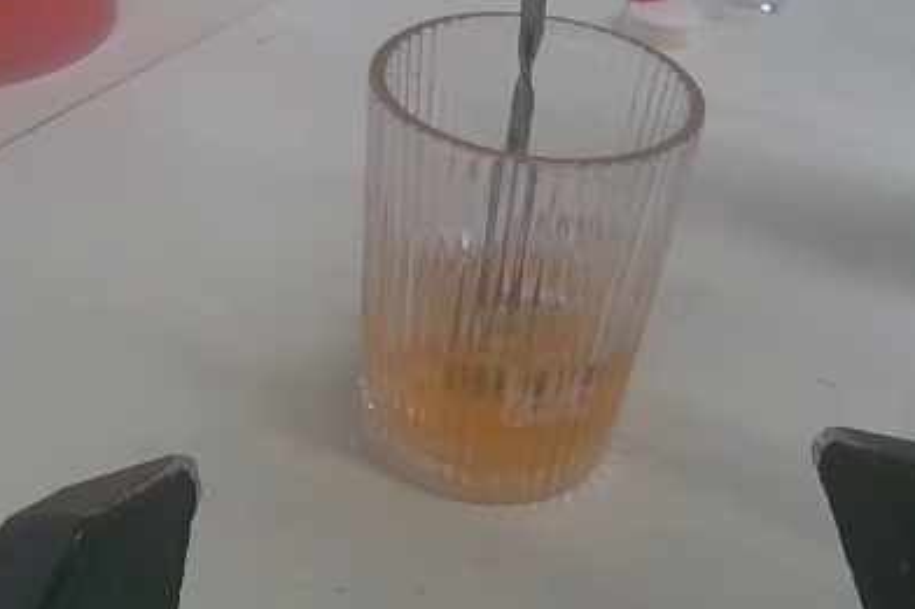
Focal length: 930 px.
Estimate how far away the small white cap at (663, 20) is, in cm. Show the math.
Real size: about 3.6 cm
Opposite edges: (625, 1), (694, 36)
Size in pixels = sqrt((694 - 625)^2 + (36 - 1)^2) = 77 px
Distance = focal length * real size / size in pixels = 930 * 3.6 / 77 = 43.5 cm
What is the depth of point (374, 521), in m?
0.21
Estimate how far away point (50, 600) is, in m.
0.07
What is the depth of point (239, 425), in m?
0.23
